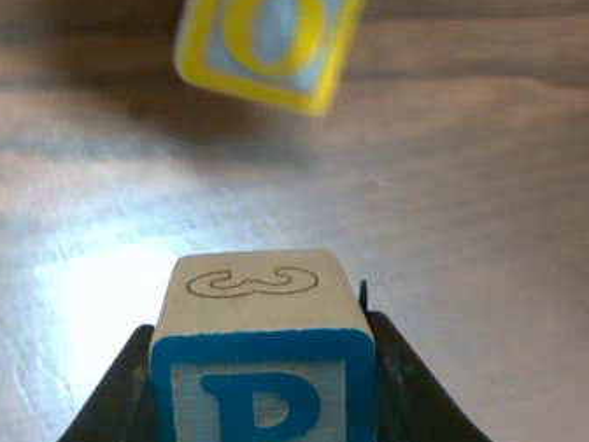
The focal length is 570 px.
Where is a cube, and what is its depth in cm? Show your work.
Pixel: (262, 341)
Opposite edges: (151, 366), (374, 366)
Apparent size = 374 - 151 = 223 px
Physical size: about 2.9 cm
Depth = focal length * physical size / apparent size = 570 * 2.9 / 223 = 7.4 cm
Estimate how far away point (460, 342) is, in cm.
16.9
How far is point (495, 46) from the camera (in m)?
0.145
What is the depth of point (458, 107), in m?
0.148
